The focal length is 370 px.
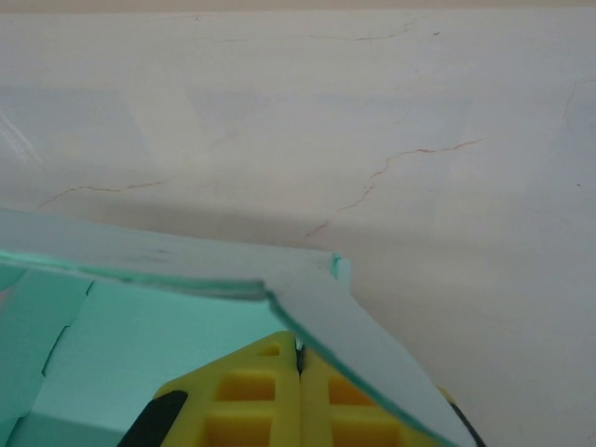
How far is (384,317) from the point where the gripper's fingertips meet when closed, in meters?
0.106

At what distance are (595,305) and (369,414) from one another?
0.187m

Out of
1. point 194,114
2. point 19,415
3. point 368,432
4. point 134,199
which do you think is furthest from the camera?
point 194,114

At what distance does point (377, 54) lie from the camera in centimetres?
34.5

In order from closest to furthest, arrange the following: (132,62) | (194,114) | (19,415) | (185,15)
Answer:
(19,415) → (194,114) → (132,62) → (185,15)

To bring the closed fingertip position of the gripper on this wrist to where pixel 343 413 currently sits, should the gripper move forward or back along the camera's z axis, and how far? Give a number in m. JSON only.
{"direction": "back", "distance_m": 0.036}

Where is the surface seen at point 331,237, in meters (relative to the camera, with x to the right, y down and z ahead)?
(0.022, 0.008, 0.222)

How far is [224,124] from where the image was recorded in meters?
0.299

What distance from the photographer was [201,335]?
0.589 feet

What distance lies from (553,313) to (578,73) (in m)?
0.232

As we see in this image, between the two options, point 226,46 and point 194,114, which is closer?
point 194,114

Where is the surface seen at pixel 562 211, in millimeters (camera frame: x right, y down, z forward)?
(161, -7, 219)

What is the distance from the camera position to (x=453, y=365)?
0.562 feet

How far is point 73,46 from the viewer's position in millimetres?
413

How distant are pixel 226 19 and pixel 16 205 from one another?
0.983 ft

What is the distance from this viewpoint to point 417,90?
1.001ft

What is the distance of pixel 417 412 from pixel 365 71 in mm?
322

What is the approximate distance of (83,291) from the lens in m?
0.192

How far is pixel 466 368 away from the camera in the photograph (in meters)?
0.170

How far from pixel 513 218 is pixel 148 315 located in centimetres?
21.6

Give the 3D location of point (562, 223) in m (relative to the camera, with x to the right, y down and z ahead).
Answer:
(0.157, 0.000, 0.214)

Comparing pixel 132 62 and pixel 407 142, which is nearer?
pixel 407 142

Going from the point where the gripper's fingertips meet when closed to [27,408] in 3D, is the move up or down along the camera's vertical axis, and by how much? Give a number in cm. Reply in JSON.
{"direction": "down", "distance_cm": 5.0}

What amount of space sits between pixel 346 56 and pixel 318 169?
0.505 feet

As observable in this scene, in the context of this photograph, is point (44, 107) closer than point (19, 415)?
No

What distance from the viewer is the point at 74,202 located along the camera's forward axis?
259mm

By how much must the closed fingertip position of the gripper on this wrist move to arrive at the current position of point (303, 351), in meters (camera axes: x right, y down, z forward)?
(0.000, -0.006, -0.014)
